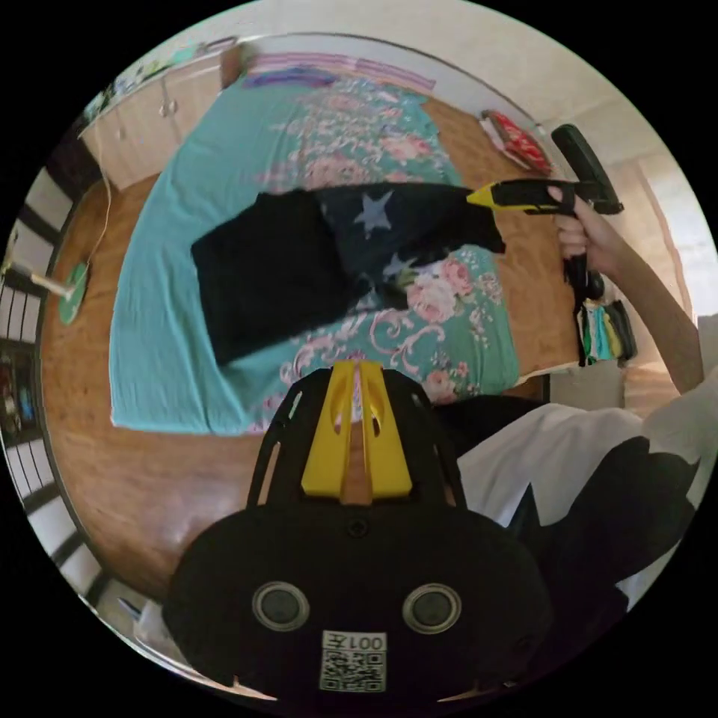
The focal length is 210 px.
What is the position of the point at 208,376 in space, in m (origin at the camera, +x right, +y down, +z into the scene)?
(-0.340, 0.023, 0.395)

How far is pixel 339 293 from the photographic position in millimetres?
447

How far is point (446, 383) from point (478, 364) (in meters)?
0.139

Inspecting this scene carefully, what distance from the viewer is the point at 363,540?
44 mm

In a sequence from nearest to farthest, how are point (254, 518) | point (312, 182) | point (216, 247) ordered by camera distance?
point (254, 518)
point (216, 247)
point (312, 182)

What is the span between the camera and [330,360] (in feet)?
1.533

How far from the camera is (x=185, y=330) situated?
38.0 cm

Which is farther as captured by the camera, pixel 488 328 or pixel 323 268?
pixel 488 328

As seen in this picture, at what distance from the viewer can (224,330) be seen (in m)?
0.376

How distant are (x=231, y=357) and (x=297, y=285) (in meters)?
0.204

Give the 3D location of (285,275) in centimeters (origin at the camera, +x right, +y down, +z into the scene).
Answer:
(-15.7, -18.6, 39.5)

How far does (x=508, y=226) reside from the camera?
2.382 feet

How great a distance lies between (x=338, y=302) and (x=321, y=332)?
0.077 m

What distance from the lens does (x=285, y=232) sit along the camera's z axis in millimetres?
385

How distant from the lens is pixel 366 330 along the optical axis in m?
0.499

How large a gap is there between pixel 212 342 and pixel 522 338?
3.205 ft

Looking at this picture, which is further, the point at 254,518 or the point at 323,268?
the point at 323,268

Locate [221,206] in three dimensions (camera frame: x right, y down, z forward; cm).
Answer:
(-38.9, -44.3, 40.6)

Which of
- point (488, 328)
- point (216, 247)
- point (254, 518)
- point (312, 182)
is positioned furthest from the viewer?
point (488, 328)

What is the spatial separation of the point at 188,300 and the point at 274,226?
266 millimetres

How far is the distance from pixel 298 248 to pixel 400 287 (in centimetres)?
27.6

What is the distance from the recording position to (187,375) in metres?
0.379
